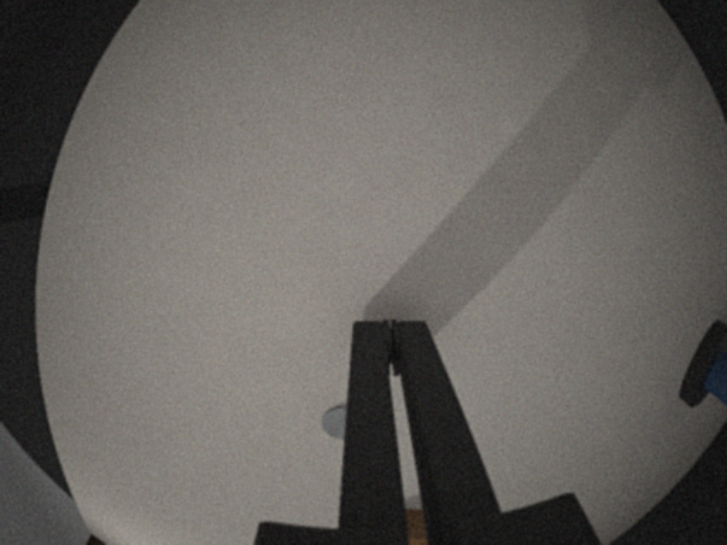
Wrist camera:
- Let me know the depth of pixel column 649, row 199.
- Approximately 10.0 cm.
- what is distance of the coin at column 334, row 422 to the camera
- Approximately 12.4 cm.
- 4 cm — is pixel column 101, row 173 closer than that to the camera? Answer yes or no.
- No.
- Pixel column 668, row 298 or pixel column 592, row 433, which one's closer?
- Pixel column 668, row 298.
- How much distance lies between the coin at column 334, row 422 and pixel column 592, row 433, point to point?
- Approximately 18.5 cm.
